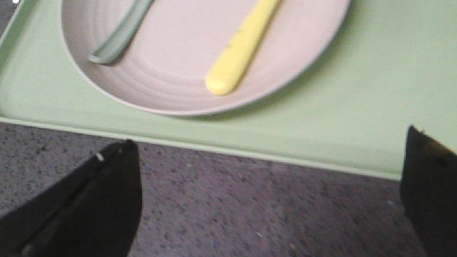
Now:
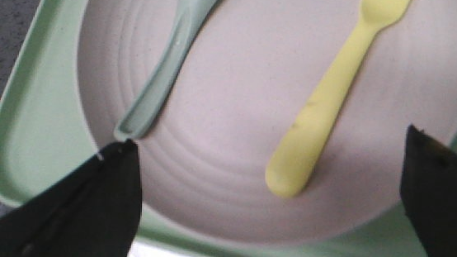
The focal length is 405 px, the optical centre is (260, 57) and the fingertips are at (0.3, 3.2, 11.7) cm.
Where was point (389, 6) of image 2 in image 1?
out of view
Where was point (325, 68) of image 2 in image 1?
[252, 11]
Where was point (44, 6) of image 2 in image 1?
out of view
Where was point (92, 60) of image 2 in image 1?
[74, 15]
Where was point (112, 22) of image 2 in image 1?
out of view
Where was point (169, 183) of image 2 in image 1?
[131, 92]
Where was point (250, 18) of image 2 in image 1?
out of view
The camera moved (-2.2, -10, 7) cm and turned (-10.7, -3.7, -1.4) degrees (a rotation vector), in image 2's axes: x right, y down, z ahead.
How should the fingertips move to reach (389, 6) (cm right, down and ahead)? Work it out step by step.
Match in image 1: out of view, so can't triangulate
Depth ≈ 23.6 cm
Right of the camera = (x − centre x) × depth ÷ focal length = (389 − 260) × 23.6 ÷ 405 = 7.5 cm
Down from the camera = (y − centre y) × depth ÷ focal length = (6 − 57) × 23.6 ÷ 405 = -3.0 cm
Offset = (right, down, depth) − fingertips = (7.5, -3.0, 23.6) − (0.3, 3.2, 11.7) = (7.2, -6.2, 11.9) cm
Between the fingers? no
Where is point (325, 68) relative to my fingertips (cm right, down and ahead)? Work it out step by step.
Match in image 1: (252, 11)
Lens distortion: small
With the camera's turn undone = (252, 11) rotated by (10.7, 3.7, 1.4) degrees = (281, -68)
Parallax in y = -68 − 68 = -136 px
Pixels from centre = -68 − 57 = -125 px
Depth = (focal length × move down − pixels from centre × move ahead) ÷ parallax = (405 × (-10) − (-125) × 7) ÷ (-136) = (-4050 − (-875)) ÷ (-136) = -3175 ÷ (-136) = 23.3 cm
Right of the camera = (x − centre x) × depth ÷ focal length = (325 − 260) × 23.3 ÷ 405 = 3.7 cm
Down from the camera = (y − centre y) × depth ÷ focal length = (68 − 57) × 23.3 ÷ 405 = 0.6 cm
Offset = (right, down, depth) − fingertips = (3.7, 0.6, 23.3) − (0.3, 3.2, 11.7) = (3.4, -2.6, 11.6) cm
Between the fingers? no
